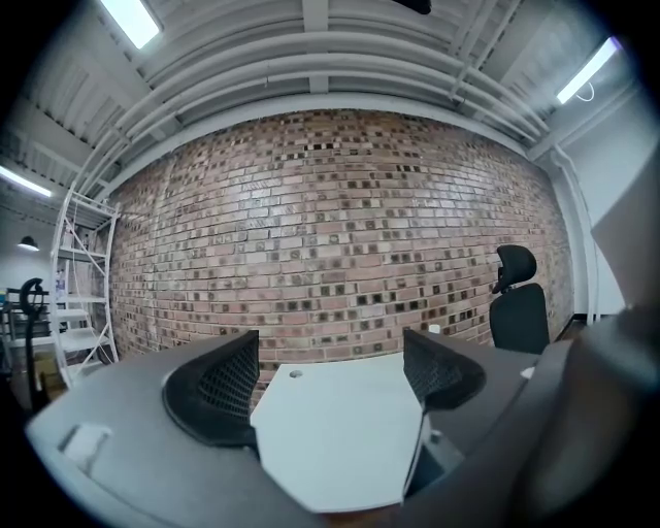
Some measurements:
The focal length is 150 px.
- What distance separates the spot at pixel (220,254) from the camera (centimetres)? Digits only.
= 70.3
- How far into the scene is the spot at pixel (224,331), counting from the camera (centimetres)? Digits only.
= 65.2
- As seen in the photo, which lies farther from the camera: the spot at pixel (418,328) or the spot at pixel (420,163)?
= spot at pixel (420,163)
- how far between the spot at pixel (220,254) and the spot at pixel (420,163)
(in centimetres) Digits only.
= 126.3
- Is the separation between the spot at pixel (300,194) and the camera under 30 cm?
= nope
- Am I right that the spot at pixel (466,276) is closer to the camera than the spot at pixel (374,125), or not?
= yep
